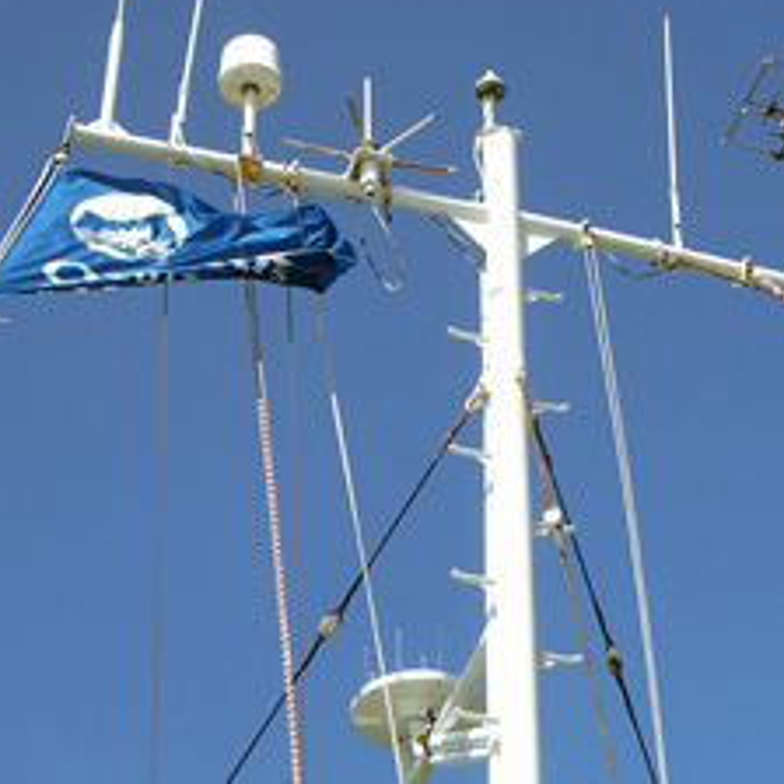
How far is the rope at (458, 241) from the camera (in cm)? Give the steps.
Edge pixels: (430, 214), (481, 267)
Real span: about 32.6 cm
Span in pixels = sqrt((481 - 430)^2 + (267 - 214)^2) = 74 px
Focal length: about 2000 px
Depth = focal length * real span / span in pixels = 2000 * 32.6 / 74 = 881.1 cm
